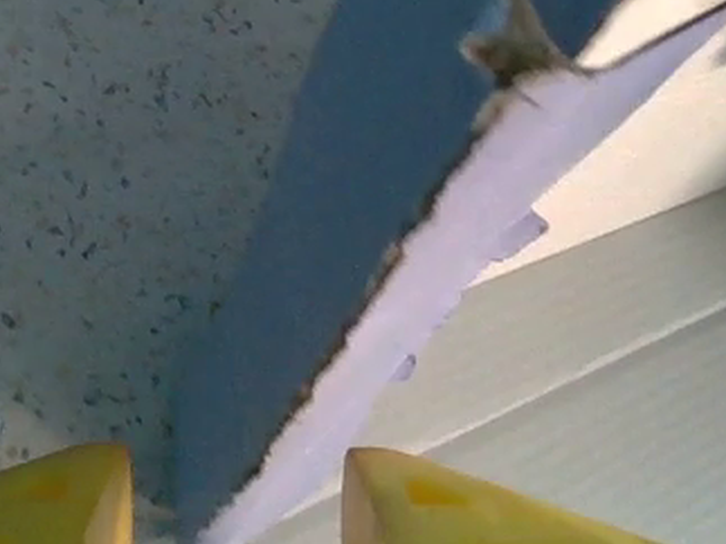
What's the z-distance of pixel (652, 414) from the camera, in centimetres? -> Somewhere near 23.3 centimetres.
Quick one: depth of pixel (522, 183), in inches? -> It's 3.4 inches away.
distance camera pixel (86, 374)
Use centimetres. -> Looks like 17.0 centimetres.
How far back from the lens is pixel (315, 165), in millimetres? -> Somewhere near 103 millimetres.
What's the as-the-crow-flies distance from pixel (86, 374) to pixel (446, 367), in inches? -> Approximately 3.3 inches.
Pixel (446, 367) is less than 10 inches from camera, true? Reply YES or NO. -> YES
